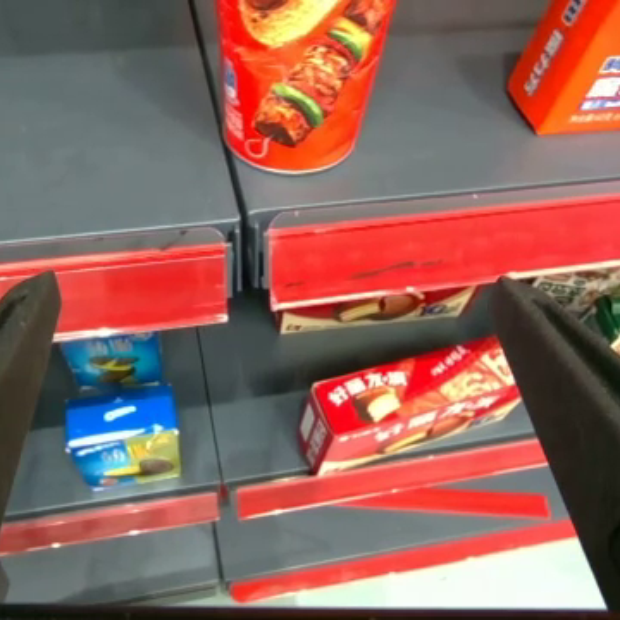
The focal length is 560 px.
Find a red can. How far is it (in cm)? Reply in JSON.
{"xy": [300, 43], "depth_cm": 21.1}
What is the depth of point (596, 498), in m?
0.087
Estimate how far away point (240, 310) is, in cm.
70.5
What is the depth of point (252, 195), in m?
0.258
